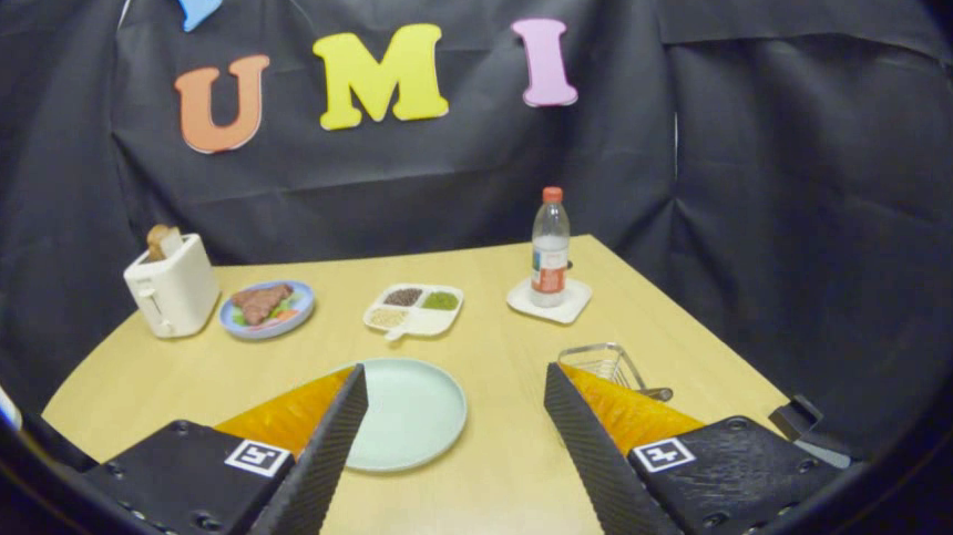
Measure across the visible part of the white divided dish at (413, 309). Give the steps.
True size ≈ 17.4 cm
Opposite edges: (363, 316), (462, 307)
Size in pixels = √((462 - 363)² + (316 - 307)²) = 99 px
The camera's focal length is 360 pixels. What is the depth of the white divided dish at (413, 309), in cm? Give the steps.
Distance from the camera = focal length · true size / size in pixels = 360 · 17.4 / 99 = 63.3 cm
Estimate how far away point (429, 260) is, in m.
0.851
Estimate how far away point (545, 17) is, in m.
0.887
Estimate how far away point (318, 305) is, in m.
0.653
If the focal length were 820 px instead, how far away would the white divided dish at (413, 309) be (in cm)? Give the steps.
Distance from the camera = focal length · true size / size in pixels = 820 · 17.4 / 99 = 144.1 cm
